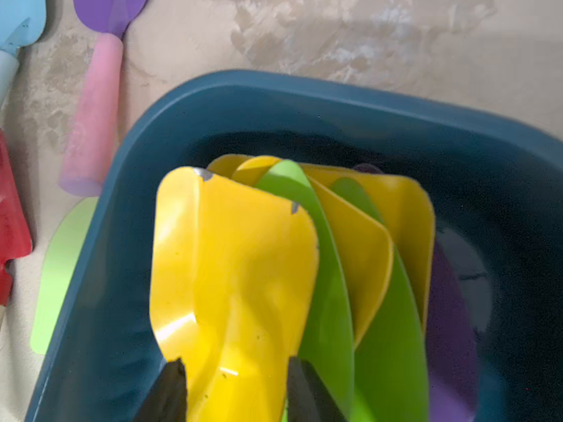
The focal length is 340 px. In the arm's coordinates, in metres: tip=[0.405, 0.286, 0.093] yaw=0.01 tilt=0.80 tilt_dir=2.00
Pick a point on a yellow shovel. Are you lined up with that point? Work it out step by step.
Yellow shovel: at (234, 289)
Going straight down, the gripper lands at: (262, 366)
Offset right in the image ≈ -0.010 m
Offset up in the image ≈ 0.023 m
Image right, in the arm's axes = (cos(yaw), sin(yaw)) = (cos(0.01), sin(0.01)) = (1.000, 0.010)
Image up, in the arm's axes = (-sin(yaw), cos(yaw)) = (-0.010, 1.000)
Move = offset right · image right + offset up · image up = -0.010 · (1.000, 0.010) + 0.023 · (-0.010, 1.000) = (-0.010, 0.023) m
New position = tip + move = (0.405, 0.286) + (-0.010, 0.023) = (0.395, 0.309) m
Length of the move = √((-0.010)² + 0.023²) = 0.025 m
Lined up (within 0.02 m)? 0.025 ≥ 0.02, so no
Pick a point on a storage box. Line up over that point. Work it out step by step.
Storage box: at (544, 161)
Going straight down, the gripper lands at: (262, 366)
Offset right in the image ≈ 0.078 m
Offset up in the image ≈ 0.052 m
Image right, in the arm's axes = (cos(yaw), sin(yaw)) = (cos(0.01), sin(0.01)) = (1.000, 0.010)
Image up, in the arm's axes = (-sin(yaw), cos(yaw)) = (-0.010, 1.000)
Move = offset right · image right + offset up · image up = 0.078 · (1.000, 0.010) + 0.052 · (-0.010, 1.000) = (0.077, 0.053) m
New position = tip + move = (0.405, 0.286) + (0.077, 0.053) = (0.482, 0.339) m
Length of the move = √(0.077² + 0.053²) = 0.093 m
Lined up already (within 0.02 m)? 0.093 ≥ 0.02, so no
